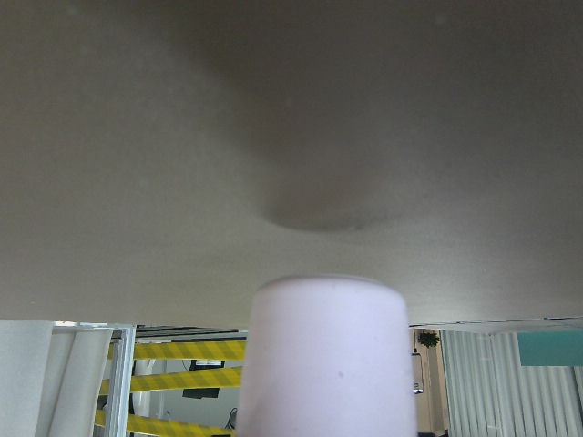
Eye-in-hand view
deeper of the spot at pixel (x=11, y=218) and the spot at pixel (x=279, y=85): The spot at pixel (x=11, y=218)
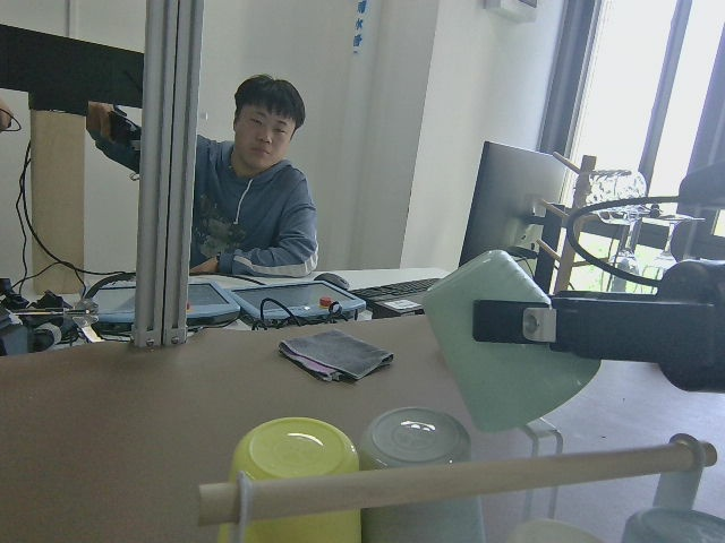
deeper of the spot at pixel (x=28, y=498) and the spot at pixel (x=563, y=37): The spot at pixel (x=563, y=37)
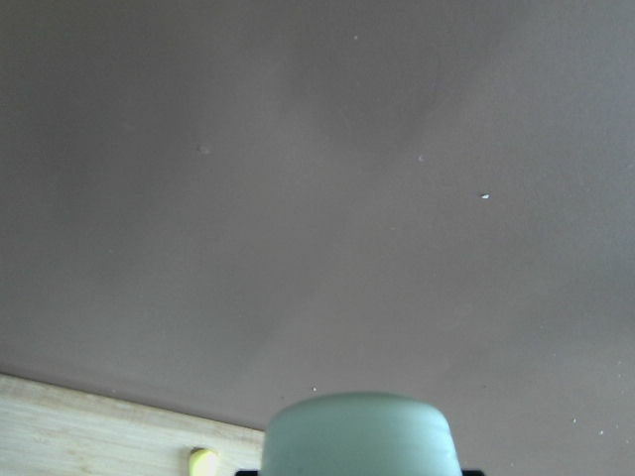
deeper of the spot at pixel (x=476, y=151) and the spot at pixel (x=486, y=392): The spot at pixel (x=486, y=392)
